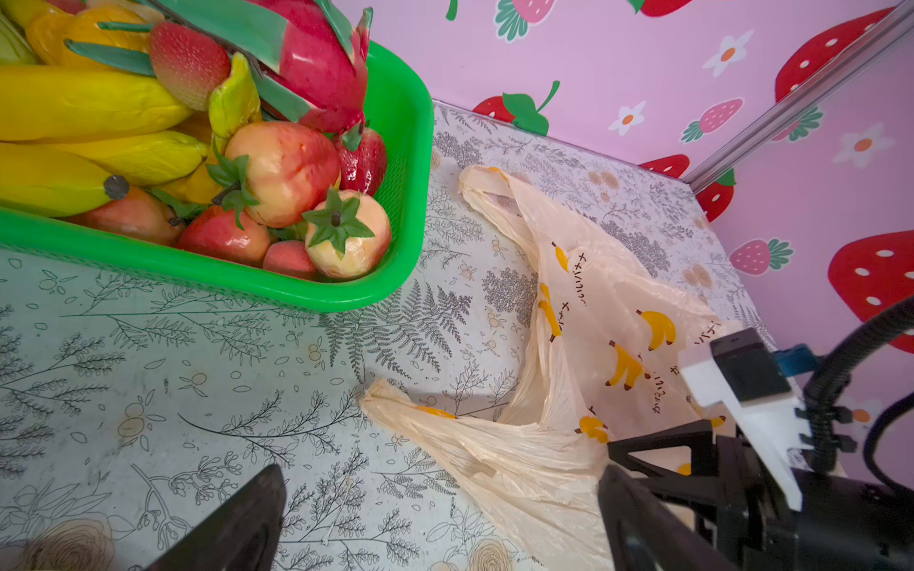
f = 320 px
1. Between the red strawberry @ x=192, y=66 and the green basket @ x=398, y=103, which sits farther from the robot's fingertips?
green basket
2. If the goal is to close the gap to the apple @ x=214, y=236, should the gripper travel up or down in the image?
up
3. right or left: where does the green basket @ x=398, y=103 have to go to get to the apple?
left
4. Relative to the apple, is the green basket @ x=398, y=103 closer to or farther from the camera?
farther
